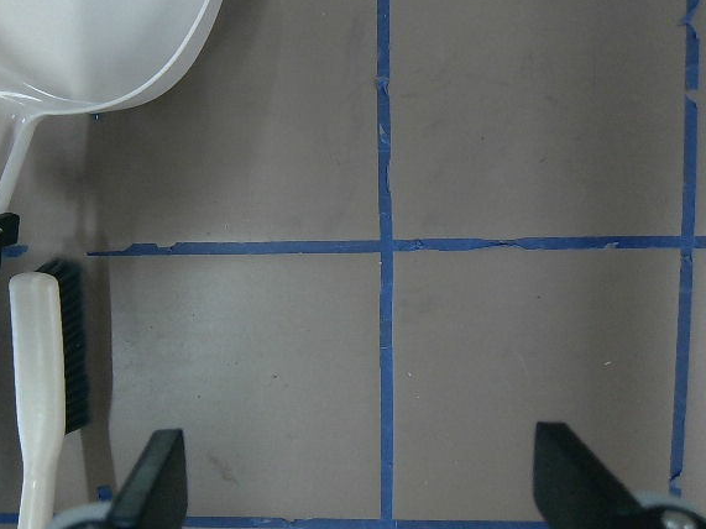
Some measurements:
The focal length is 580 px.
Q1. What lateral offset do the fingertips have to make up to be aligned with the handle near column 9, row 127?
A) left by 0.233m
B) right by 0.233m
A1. A

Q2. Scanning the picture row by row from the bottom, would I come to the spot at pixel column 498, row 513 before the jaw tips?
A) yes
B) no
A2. A

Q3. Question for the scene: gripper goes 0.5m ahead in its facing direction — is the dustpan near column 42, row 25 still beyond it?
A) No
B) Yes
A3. A

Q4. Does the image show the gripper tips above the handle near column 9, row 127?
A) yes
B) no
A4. B

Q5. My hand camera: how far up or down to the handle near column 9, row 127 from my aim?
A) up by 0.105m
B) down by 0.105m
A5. A

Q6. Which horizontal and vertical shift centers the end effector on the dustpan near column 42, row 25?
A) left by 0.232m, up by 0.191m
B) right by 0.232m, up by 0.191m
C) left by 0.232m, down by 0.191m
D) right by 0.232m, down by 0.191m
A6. A

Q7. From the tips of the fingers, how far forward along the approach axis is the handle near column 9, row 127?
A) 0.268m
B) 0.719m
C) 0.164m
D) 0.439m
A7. A

